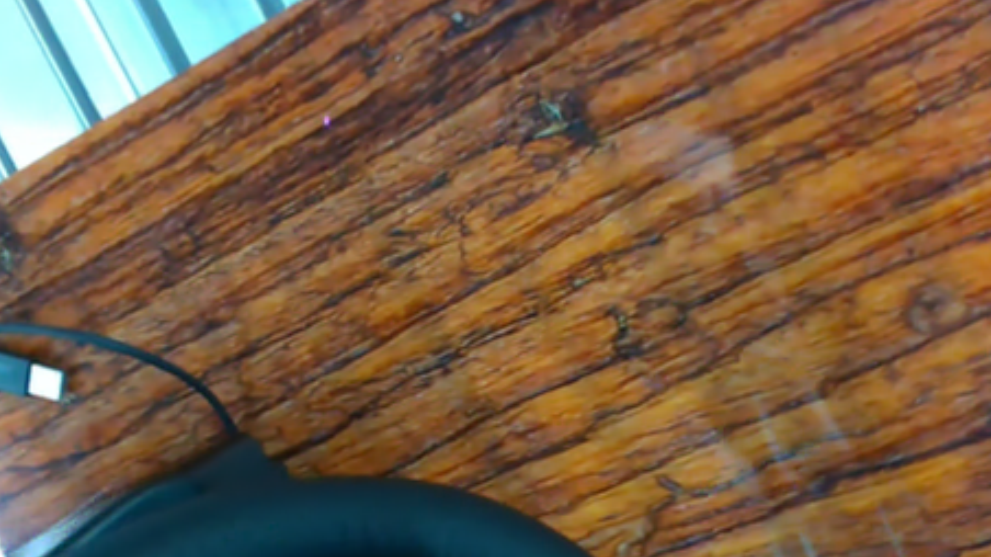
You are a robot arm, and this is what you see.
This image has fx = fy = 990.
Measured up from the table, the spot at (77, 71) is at 0.0 inches.
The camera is 13.6 inches above the table.
